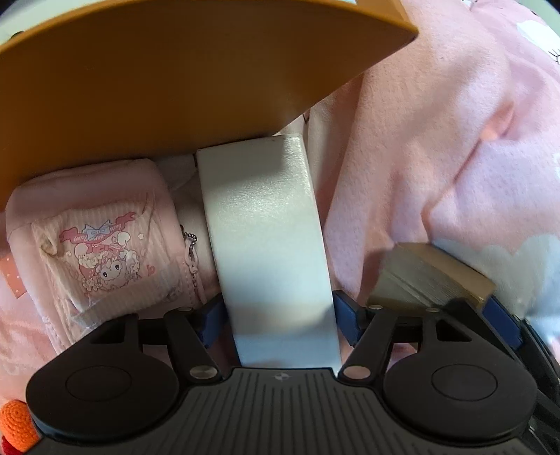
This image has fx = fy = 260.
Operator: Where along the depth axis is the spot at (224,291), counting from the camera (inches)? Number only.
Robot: 4.7
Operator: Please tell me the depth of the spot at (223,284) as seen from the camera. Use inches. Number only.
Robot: 4.7
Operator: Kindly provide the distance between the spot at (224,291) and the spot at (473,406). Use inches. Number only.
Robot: 4.3
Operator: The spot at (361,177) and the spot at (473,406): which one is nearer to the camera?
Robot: spot at (473,406)
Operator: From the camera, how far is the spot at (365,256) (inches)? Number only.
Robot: 5.3
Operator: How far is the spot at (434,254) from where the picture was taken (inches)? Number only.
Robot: 4.9
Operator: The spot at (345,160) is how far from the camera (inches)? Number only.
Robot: 4.9
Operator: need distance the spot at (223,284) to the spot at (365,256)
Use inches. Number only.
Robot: 2.9
